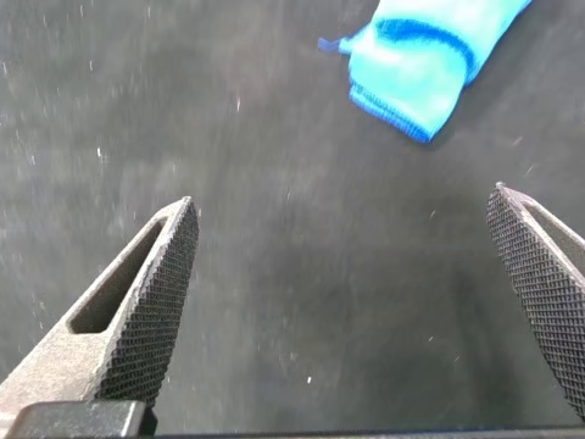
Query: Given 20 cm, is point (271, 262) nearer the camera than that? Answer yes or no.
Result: No.
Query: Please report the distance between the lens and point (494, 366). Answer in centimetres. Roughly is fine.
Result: 21 cm.
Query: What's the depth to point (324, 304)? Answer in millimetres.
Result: 230 mm.
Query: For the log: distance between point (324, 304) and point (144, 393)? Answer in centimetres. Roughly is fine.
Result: 15 cm.
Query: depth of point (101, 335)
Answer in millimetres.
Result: 76 mm.
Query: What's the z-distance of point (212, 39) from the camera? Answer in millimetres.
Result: 293 mm.
